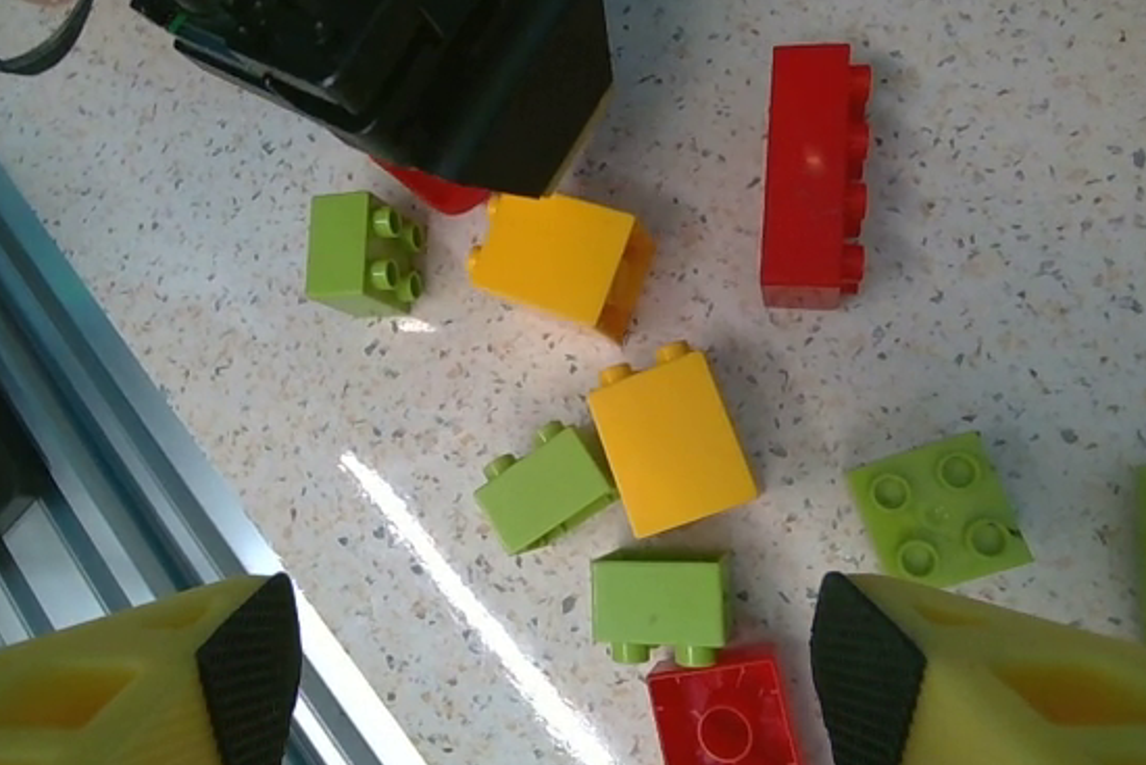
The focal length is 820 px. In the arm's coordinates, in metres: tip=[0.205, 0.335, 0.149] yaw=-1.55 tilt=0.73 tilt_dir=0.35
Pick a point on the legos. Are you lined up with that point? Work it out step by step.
Legos: at (938, 509)
Where the gripper would land if lowered straight down: (680, 556)
Error right in the picture ≈ 0.059 m
Error up in the picture ≈ 0.011 m
Picture right, in the arm's axes = (cos(yaw), sin(yaw)) = (cos(-1.55), sin(-1.55)) = (0.021, -1.000)
Picture up, in the arm's axes = (-sin(yaw), cos(yaw)) = (1.000, 0.021)
Move = error right × picture right + error up × picture up = 0.059 × (0.021, -1.000) + 0.011 × (1.000, 0.021) = (0.012, -0.059) m
Goal = tip + move = (0.205, 0.335) + (0.012, -0.059) = (0.217, 0.276) m
Distance to move = √(0.012² + (-0.059)²) = 0.060 m
Lined up (within 0.02 m)? 0.060 ≥ 0.02, so no
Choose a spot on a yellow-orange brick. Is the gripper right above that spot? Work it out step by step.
Yellow-orange brick: at (667, 440)
Where the gripper would land if lowered straight down: (680, 556)
Error right in the picture ≈ -0.001 m
Error up in the picture ≈ 0.028 m
Picture right, in the arm's axes = (cos(yaw), sin(yaw)) = (cos(-1.55), sin(-1.55)) = (0.021, -1.000)
Picture up, in the arm's axes = (-sin(yaw), cos(yaw)) = (1.000, 0.021)
Move = error right × picture right + error up × picture up = -0.001 × (0.021, -1.000) + 0.028 × (1.000, 0.021) = (0.028, 0.002) m
Goal = tip + move = (0.205, 0.335) + (0.028, 0.002) = (0.233, 0.337) m
Distance to move = √(0.028² + 0.002²) = 0.028 m
Lined up (within 0.02 m)? 0.028 ≥ 0.02, so no
